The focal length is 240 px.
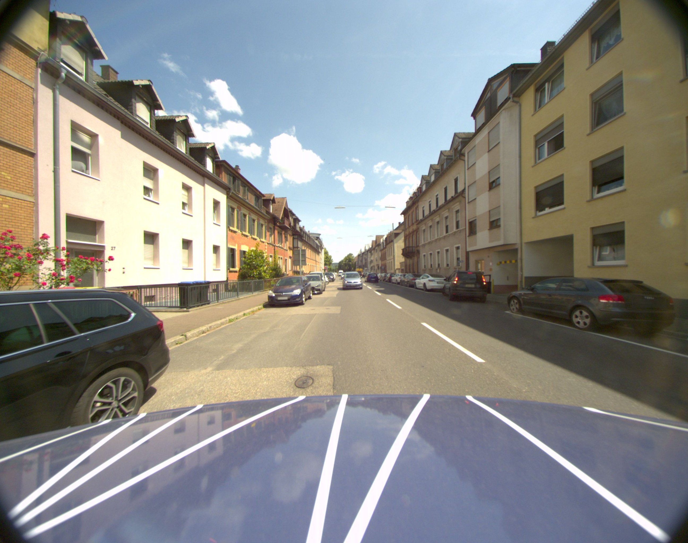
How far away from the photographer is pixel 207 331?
704cm

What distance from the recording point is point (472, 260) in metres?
19.5

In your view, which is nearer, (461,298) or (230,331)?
(230,331)

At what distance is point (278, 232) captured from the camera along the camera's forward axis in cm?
3045

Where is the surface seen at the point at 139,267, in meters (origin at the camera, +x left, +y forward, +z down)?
(8.97, 10.50, -0.28)

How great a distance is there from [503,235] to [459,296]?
19.0 feet

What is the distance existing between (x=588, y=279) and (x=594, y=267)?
502 millimetres

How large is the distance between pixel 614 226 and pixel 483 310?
218 inches

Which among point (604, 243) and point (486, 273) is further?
point (486, 273)

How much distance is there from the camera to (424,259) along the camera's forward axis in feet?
105

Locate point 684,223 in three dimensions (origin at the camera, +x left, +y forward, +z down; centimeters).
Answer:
(-1016, 723, -152)

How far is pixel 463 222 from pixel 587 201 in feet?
35.7

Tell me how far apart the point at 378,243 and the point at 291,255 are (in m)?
38.7

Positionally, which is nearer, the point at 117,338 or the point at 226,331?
the point at 117,338

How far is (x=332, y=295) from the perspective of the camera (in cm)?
1729

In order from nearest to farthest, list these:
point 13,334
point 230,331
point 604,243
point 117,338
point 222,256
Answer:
point 13,334 → point 117,338 → point 230,331 → point 604,243 → point 222,256

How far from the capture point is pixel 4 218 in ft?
21.2

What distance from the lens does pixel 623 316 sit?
563 centimetres

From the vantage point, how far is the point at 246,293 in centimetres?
1449

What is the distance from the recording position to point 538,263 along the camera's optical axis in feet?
45.0

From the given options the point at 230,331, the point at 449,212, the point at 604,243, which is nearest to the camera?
the point at 230,331

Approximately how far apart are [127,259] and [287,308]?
22.3ft

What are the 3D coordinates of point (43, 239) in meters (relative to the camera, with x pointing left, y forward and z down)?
(8.96, 7.17, -1.03)
